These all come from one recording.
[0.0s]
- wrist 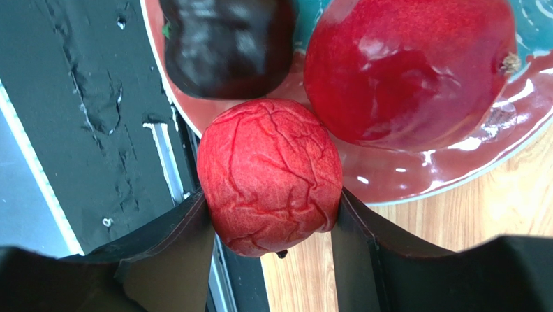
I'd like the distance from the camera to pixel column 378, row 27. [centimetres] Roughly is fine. 10 cm
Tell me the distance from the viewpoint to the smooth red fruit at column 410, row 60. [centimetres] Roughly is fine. 10 cm
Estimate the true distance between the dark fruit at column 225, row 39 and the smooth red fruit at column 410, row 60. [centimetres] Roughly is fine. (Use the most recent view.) 7 cm
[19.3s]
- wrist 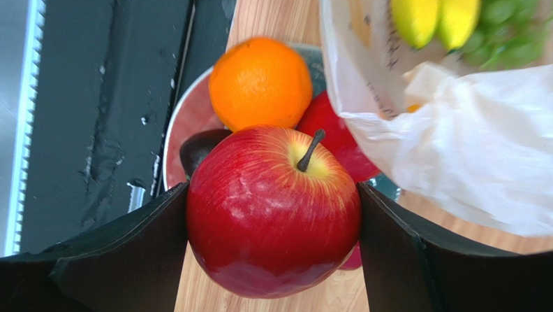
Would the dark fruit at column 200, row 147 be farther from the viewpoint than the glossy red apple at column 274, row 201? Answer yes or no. Yes
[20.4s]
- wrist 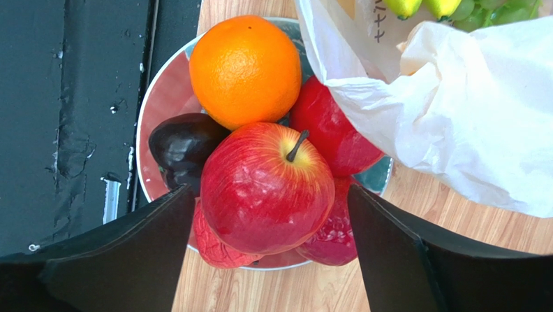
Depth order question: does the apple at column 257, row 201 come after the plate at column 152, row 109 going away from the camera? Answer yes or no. No
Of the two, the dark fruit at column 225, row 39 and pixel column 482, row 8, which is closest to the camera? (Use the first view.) Pixel column 482, row 8
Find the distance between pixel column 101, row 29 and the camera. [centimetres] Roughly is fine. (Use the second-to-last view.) 26 cm
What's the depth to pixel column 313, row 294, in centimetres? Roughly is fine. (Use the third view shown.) 32 cm
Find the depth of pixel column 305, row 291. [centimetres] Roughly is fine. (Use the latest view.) 32 cm
